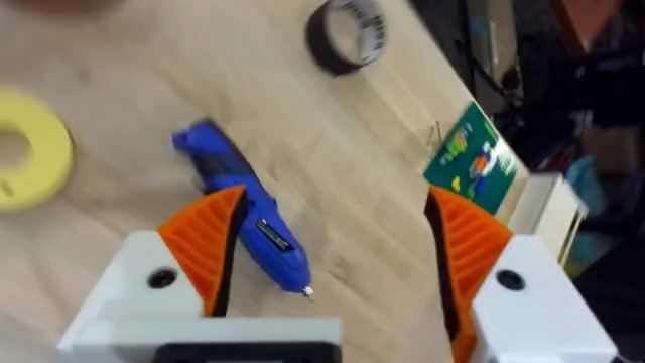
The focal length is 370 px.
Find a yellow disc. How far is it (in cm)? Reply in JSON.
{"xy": [30, 183], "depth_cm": 30.0}
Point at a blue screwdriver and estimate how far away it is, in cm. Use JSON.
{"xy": [225, 170], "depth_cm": 36.1}
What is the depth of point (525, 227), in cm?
60.4
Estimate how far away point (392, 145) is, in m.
0.514
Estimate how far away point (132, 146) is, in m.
0.351
